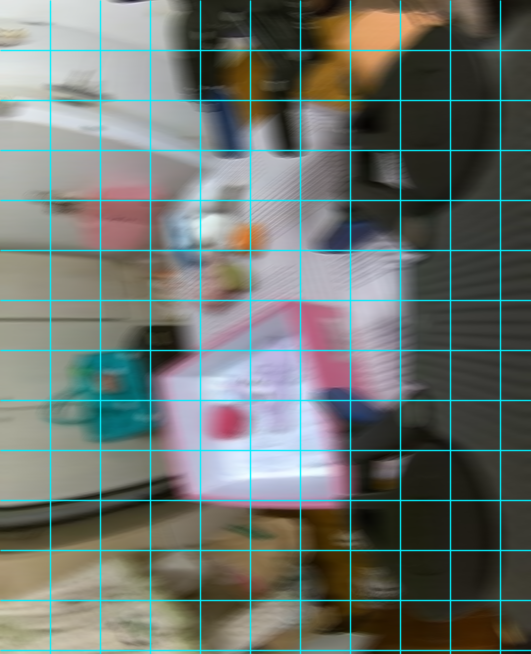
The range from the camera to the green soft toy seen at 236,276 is 469 mm.
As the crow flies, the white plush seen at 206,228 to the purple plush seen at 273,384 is 270 mm.
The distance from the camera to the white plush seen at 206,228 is 479 mm.
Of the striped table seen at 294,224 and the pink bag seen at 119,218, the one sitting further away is the pink bag.
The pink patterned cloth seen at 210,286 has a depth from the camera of 475 mm.
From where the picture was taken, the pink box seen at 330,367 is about 290 mm away.
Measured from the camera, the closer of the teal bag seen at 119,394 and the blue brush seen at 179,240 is the blue brush.
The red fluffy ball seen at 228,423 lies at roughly 463 mm from the camera.
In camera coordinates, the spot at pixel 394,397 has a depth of 314 mm.
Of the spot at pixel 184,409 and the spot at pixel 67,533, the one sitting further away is the spot at pixel 67,533.
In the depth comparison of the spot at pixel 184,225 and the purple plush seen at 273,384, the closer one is the purple plush seen at 273,384.
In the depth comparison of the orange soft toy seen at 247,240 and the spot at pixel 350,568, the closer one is the orange soft toy seen at 247,240.
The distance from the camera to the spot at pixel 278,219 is 442 mm.
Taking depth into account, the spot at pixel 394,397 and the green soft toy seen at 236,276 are 288 mm apart.
